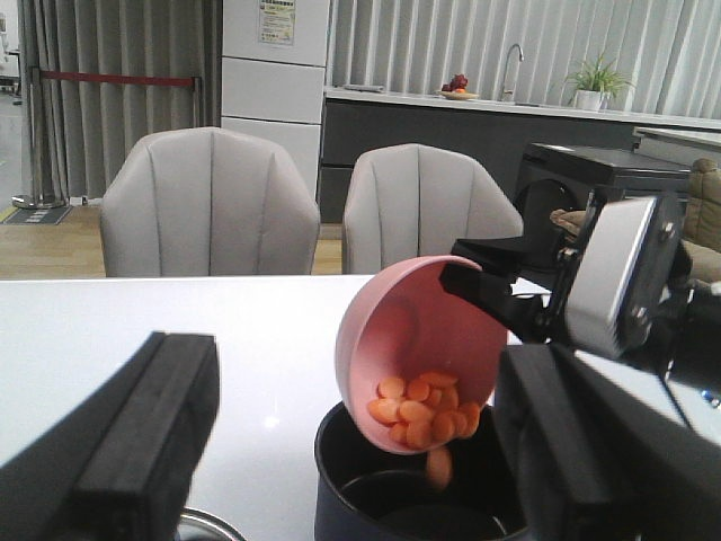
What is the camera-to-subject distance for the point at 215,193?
52.12 inches

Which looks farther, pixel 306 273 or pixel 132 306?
pixel 306 273

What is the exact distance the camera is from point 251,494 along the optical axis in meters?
0.463

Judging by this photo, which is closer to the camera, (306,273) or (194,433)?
(194,433)

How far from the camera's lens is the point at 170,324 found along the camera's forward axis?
2.396ft

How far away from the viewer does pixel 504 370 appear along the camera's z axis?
9.9 centimetres

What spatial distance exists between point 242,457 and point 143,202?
2.792 feet

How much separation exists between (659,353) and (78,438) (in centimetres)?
29.3

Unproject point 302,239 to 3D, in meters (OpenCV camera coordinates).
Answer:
(-0.138, -0.014, 1.289)

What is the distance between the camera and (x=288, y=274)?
1.313 meters

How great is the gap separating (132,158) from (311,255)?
45.3 cm

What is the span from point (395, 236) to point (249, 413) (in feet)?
2.918

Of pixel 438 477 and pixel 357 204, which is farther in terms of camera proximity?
pixel 357 204

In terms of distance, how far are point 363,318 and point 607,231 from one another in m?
0.139

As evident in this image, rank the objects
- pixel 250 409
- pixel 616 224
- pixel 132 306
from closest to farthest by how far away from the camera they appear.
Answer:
1. pixel 616 224
2. pixel 250 409
3. pixel 132 306

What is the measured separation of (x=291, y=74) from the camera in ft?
9.869

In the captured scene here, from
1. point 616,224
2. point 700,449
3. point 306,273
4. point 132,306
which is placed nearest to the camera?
point 700,449

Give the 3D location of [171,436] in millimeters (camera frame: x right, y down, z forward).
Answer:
(-28, 28, 81)

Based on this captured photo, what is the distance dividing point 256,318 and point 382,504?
364 mm

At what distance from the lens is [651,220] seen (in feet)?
0.787

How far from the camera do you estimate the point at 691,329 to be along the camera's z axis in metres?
0.285

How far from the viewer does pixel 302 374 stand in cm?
64.4

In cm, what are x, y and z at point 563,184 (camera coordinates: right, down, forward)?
(79.4, -24.0, 217.7)
